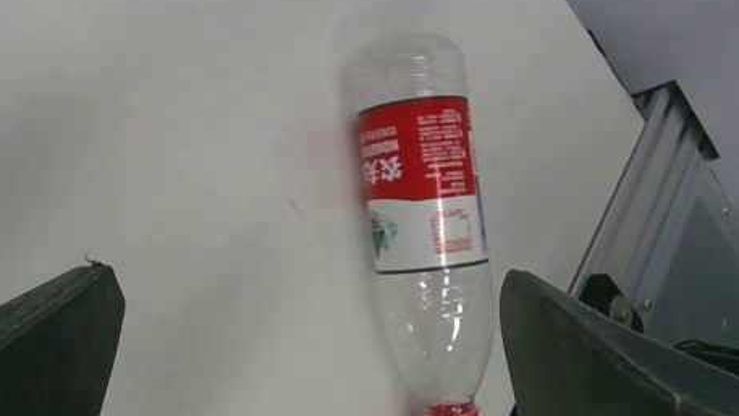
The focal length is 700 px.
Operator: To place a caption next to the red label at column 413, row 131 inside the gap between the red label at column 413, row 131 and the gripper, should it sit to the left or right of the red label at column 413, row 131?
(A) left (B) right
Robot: (A)
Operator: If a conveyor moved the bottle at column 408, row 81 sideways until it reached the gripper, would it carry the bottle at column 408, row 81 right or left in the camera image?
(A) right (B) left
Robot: (B)
